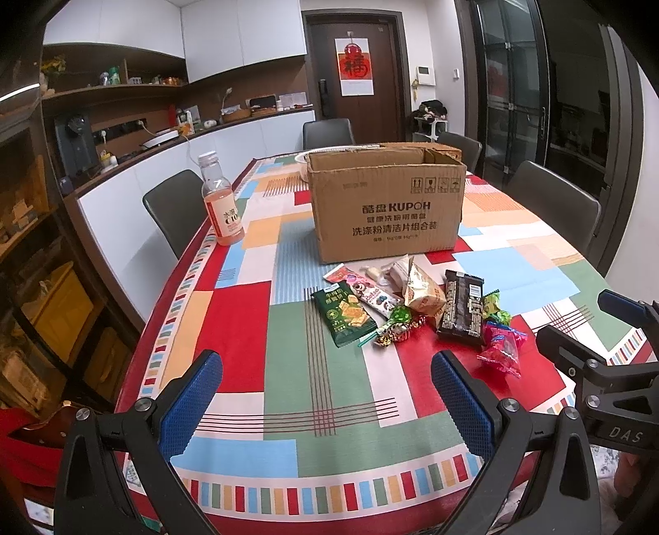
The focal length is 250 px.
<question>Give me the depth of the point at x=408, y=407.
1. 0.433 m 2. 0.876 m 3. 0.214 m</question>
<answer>3.</answer>
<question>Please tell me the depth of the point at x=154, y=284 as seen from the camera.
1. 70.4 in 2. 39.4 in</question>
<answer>2.</answer>
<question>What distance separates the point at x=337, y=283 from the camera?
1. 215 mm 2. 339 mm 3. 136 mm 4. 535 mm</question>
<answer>2.</answer>
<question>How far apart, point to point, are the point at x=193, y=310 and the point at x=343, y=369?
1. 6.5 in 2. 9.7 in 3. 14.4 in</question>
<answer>2.</answer>
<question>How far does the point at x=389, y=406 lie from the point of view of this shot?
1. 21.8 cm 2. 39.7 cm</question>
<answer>1.</answer>
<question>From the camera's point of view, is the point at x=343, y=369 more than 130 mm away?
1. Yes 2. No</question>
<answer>1.</answer>
